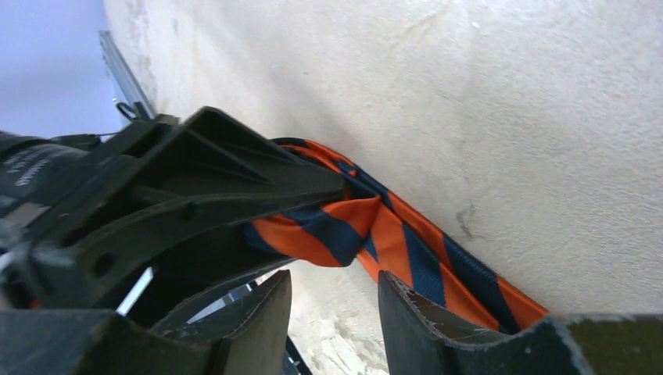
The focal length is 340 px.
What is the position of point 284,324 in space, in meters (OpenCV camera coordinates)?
(-0.020, 0.049, 0.125)

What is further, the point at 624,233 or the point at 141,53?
the point at 141,53

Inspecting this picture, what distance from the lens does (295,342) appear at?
1.100 feet

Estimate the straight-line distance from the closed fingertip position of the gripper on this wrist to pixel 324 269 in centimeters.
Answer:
10.4

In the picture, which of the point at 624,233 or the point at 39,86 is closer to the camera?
the point at 624,233

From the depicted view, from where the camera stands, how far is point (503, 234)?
0.428 feet

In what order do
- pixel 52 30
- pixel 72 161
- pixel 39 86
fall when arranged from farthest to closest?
pixel 39 86
pixel 52 30
pixel 72 161

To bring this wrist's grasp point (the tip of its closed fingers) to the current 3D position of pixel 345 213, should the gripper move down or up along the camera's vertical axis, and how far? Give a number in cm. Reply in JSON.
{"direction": "up", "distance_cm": 2.5}

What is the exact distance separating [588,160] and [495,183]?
0.031 m

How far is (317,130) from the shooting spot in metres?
0.205

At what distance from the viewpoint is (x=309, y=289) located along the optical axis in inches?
10.86

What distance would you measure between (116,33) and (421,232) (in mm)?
647

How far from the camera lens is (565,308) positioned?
0.395ft

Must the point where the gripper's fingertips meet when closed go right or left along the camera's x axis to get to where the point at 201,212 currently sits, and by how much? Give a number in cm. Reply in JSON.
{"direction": "left", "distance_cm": 5.0}

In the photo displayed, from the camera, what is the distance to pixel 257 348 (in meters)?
0.085

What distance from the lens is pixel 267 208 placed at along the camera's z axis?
152mm

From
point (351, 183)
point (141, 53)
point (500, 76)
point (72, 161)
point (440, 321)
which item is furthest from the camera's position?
point (141, 53)

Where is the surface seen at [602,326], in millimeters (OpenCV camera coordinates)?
(26, 13, 33)

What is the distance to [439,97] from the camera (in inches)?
5.33

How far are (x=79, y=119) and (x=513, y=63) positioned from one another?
87.1 centimetres

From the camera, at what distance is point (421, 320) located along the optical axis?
83 mm

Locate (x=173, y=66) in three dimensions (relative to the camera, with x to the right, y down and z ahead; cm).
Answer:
(-18.4, -14.2, 38.0)

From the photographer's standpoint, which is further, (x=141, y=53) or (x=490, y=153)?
(x=141, y=53)

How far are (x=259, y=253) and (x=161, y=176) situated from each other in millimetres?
66

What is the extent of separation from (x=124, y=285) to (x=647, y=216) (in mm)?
186

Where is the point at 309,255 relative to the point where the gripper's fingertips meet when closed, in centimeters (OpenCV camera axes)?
(-1.2, -0.3, 3.1)

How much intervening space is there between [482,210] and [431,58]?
0.208ft
